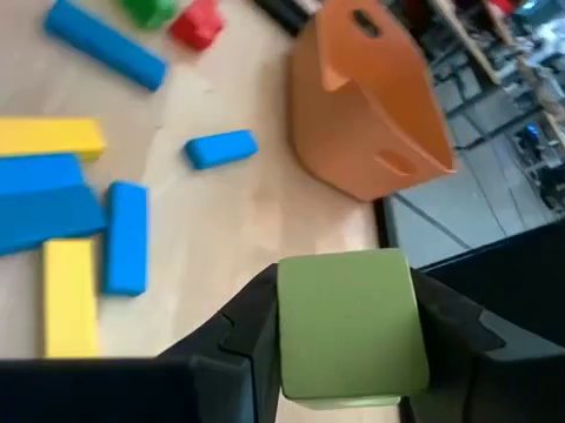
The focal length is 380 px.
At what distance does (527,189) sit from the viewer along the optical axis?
16.772 feet

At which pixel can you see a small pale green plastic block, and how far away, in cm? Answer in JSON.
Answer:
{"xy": [351, 324], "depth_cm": 7.9}

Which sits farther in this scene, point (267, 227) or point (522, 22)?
point (522, 22)

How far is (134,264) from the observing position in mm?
247

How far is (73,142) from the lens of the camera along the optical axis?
256 mm

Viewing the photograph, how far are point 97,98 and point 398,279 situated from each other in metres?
0.29

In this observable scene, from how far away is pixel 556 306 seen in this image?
1132mm

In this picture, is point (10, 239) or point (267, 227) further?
point (267, 227)

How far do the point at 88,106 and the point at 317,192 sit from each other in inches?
9.74

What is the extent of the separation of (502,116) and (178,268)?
14.106 feet

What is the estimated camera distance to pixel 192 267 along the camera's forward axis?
0.957 ft

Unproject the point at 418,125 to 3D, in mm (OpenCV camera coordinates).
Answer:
(186, -118, 512)

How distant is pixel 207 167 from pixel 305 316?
27.4 centimetres

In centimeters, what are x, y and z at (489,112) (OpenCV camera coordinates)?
(211.4, -101.8, 379.0)

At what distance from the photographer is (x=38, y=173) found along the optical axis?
0.763 feet

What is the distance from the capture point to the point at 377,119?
0.36m

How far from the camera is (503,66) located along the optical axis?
314.2cm

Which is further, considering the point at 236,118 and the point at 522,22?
the point at 522,22
